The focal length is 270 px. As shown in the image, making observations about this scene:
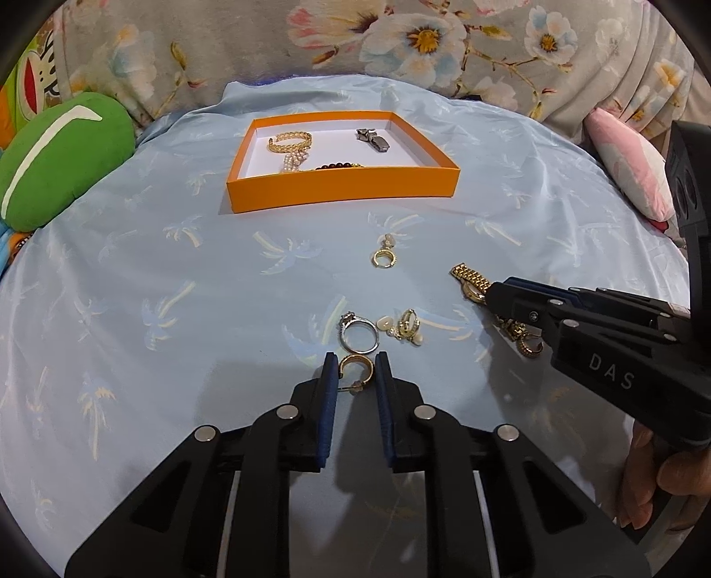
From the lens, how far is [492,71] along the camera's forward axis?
0.408m

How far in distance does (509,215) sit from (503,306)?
148 millimetres

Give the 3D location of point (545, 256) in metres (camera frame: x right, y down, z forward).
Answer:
(0.167, -0.028, 0.198)

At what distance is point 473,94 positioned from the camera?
0.473 m

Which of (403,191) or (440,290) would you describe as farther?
(403,191)

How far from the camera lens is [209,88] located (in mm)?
374

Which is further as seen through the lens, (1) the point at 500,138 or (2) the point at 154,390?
(1) the point at 500,138

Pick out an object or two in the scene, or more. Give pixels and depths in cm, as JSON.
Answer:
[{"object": "sheet", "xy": [177, 266], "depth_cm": 17.0}]

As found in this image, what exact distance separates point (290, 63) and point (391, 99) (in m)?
0.215

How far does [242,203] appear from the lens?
8.16 inches

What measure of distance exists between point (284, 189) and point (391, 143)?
0.198 m

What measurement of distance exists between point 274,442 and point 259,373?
0.226 feet

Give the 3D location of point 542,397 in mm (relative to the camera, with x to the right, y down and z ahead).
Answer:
(105, 61, 118)

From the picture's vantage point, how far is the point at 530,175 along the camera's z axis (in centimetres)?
30.2

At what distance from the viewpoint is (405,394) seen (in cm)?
8.7

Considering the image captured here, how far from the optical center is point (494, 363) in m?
0.134

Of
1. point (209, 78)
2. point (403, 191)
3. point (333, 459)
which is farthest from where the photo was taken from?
point (209, 78)

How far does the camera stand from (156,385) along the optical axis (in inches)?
4.40
